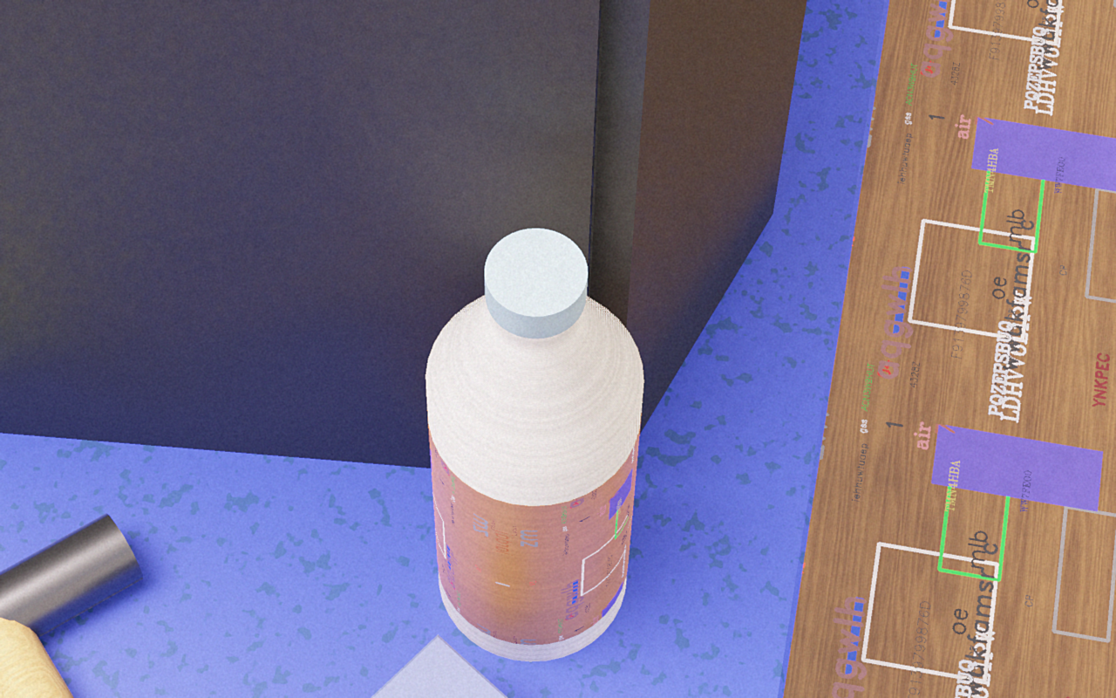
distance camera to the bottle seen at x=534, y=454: 30.7 in.
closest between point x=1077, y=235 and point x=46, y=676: Point x=46, y=676.
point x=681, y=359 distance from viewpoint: 37.9 in.
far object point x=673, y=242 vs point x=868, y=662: Point x=868, y=662.
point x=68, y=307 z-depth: 34.2 in.
